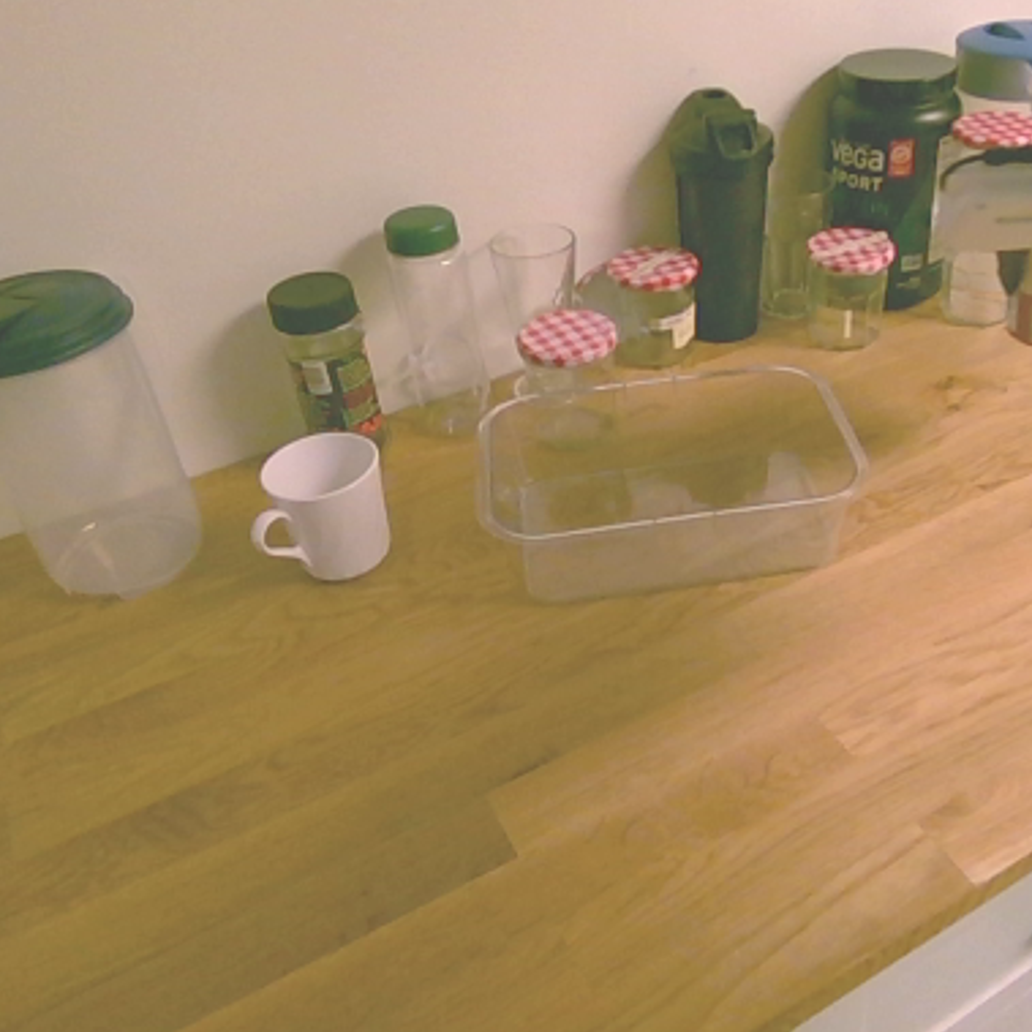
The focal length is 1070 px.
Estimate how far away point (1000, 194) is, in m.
0.644
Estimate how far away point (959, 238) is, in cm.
69.7
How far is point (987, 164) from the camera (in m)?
0.639
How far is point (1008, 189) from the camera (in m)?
0.641
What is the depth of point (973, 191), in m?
0.652
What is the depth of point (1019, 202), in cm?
65.2
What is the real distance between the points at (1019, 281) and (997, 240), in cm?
8.9
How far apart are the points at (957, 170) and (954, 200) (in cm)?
3.7
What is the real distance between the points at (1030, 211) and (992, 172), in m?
0.042
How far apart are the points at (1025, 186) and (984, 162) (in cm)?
3.0
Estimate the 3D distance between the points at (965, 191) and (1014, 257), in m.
0.099
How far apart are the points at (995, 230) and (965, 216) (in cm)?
2.9
